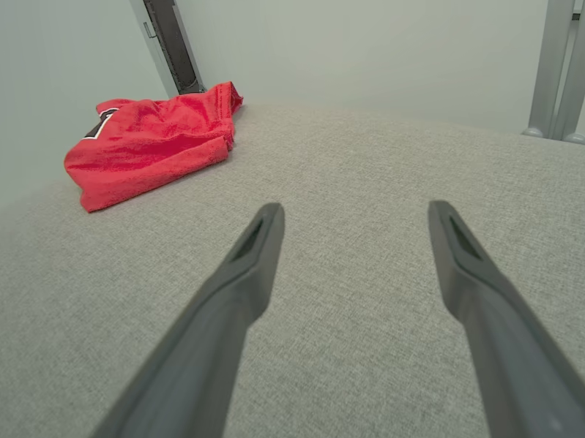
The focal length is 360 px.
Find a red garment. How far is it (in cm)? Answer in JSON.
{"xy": [155, 140], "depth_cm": 38.3}
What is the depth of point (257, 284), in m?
0.08
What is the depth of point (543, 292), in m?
0.20
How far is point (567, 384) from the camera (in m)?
0.06
